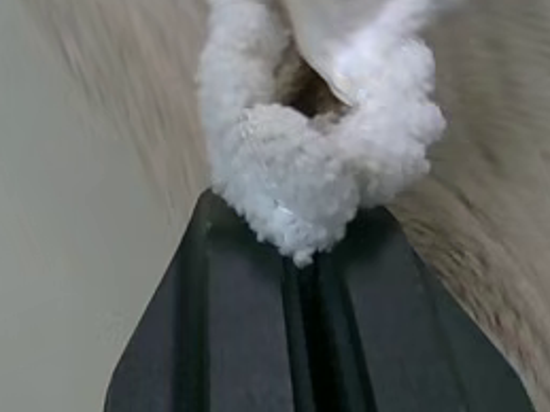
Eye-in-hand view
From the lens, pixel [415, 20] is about 94 millimetres away.
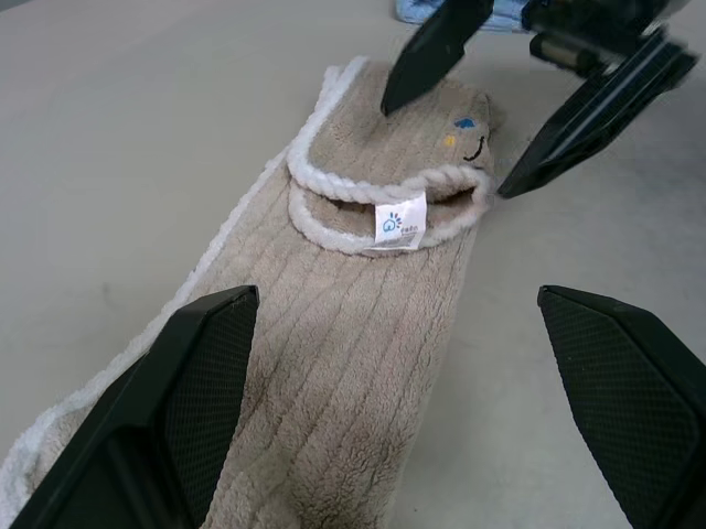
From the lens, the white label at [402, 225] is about 196 millimetres away.
